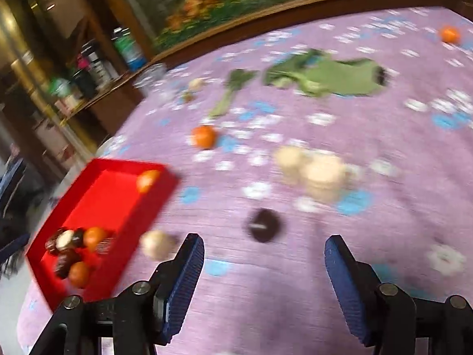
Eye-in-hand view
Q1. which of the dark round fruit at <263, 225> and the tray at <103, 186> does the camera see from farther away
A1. tray

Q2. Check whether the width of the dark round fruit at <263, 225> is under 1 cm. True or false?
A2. False.

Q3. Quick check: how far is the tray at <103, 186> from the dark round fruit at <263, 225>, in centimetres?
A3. 32.8

